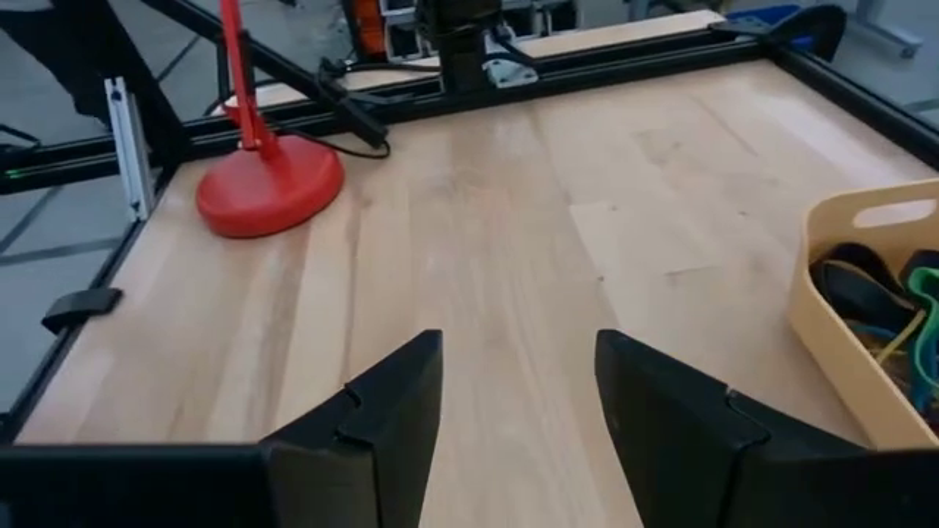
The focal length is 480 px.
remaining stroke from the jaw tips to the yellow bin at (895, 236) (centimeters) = 18.0
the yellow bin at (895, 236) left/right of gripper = right
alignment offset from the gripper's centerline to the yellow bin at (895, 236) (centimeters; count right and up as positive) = [24.6, -2.7]
